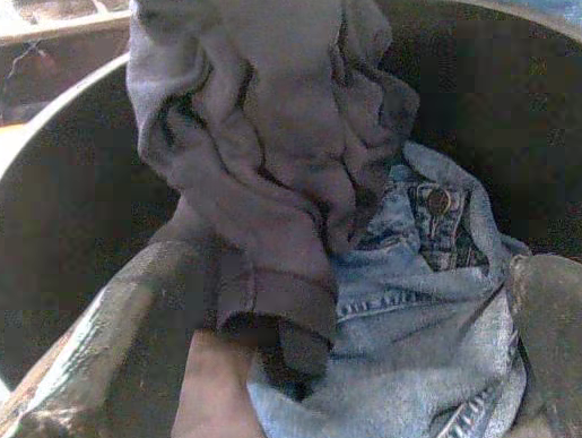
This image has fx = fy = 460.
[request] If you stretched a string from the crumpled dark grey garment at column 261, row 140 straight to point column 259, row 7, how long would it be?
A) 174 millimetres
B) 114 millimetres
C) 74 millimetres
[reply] C
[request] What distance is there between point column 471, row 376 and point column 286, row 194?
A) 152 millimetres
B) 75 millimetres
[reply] A
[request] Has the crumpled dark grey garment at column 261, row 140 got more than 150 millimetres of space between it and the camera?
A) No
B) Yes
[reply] B
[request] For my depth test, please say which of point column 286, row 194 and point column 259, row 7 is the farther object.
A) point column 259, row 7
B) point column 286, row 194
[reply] B
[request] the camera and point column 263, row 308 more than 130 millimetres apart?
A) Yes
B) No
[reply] A
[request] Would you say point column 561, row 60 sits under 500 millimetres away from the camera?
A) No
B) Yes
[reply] B
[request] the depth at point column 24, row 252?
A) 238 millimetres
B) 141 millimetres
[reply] A
